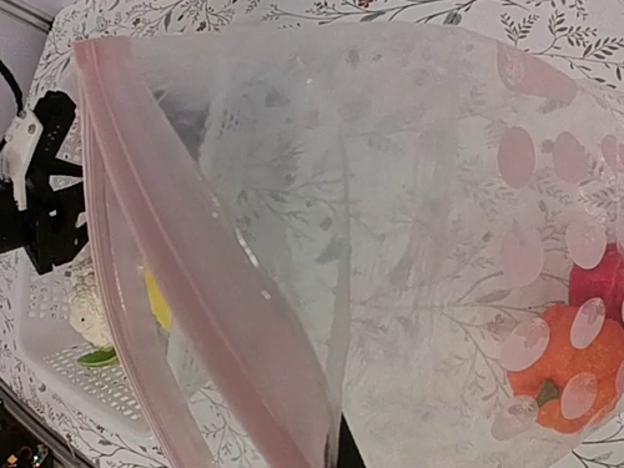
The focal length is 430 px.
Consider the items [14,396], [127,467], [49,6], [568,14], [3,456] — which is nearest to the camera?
[568,14]

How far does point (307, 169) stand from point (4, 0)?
73.0 centimetres

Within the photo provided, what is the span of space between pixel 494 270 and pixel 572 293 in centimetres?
6.3

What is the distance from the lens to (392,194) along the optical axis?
1.126 ft

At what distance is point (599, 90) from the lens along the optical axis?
27.7cm

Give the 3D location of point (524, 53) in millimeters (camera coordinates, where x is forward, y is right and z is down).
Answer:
(305, 180, -150)

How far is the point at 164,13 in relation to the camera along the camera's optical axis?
19.61 inches

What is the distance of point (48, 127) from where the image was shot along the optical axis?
0.279 metres

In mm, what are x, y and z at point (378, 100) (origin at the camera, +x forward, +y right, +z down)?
(356, 58, -116)

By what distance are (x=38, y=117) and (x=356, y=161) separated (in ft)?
0.870

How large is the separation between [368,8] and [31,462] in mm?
788

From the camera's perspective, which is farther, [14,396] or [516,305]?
[14,396]

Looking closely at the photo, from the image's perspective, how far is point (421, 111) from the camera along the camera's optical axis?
0.340m

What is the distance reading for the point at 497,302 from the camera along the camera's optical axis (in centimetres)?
29.9

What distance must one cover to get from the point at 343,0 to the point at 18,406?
0.778 m

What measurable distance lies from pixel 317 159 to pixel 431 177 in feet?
0.330

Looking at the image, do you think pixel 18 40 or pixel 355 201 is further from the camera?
pixel 18 40

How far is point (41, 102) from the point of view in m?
0.275

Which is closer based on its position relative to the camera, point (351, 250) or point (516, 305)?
point (516, 305)

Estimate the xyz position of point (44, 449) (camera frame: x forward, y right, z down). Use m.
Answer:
(0.514, -0.412, 0.342)

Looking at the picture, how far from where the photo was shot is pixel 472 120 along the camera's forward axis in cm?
32.2

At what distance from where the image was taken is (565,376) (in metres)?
0.250

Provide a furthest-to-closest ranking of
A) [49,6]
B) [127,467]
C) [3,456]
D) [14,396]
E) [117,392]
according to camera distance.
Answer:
[49,6] → [14,396] → [3,456] → [127,467] → [117,392]
